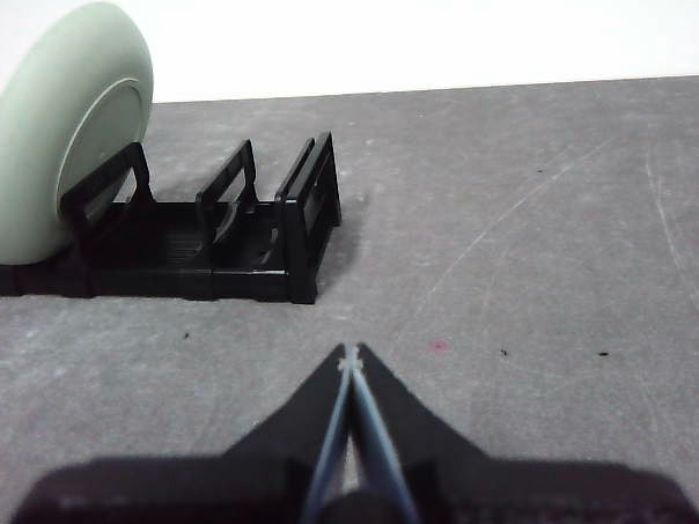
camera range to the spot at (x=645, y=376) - 27.6 centimeters
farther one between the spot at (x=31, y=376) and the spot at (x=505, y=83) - The spot at (x=505, y=83)
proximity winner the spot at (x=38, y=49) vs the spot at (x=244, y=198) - The spot at (x=38, y=49)
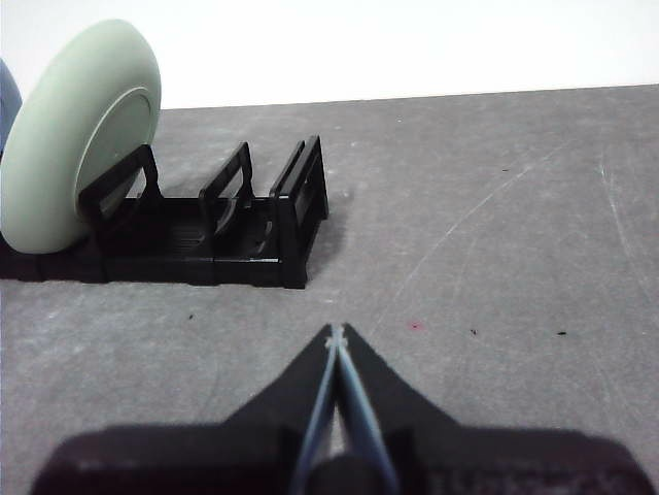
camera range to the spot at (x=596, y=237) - 37.4 centimeters
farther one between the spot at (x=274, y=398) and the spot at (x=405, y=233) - The spot at (x=405, y=233)
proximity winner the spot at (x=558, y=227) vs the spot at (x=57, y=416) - The spot at (x=57, y=416)
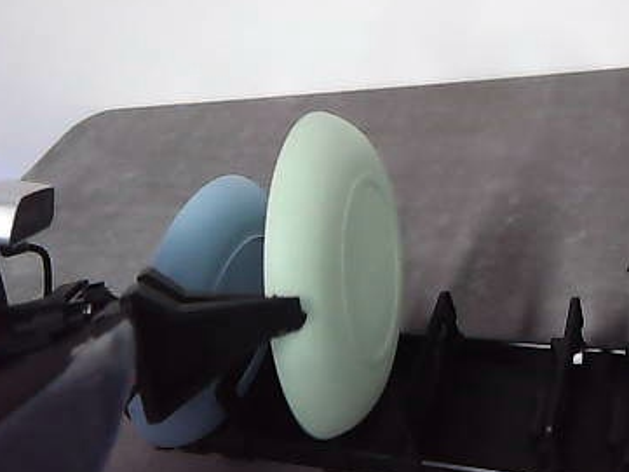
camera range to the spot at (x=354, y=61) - 94.1 centimeters
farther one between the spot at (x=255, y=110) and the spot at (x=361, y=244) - The spot at (x=255, y=110)
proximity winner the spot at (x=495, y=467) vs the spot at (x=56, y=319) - The spot at (x=56, y=319)
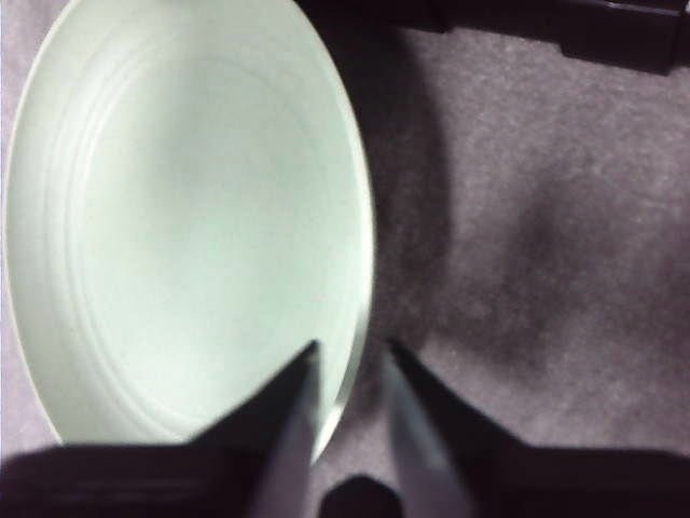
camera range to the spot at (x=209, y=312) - 19.7 centimeters
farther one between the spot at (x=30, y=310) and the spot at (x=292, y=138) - The spot at (x=30, y=310)
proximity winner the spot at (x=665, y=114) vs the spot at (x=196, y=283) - The spot at (x=665, y=114)
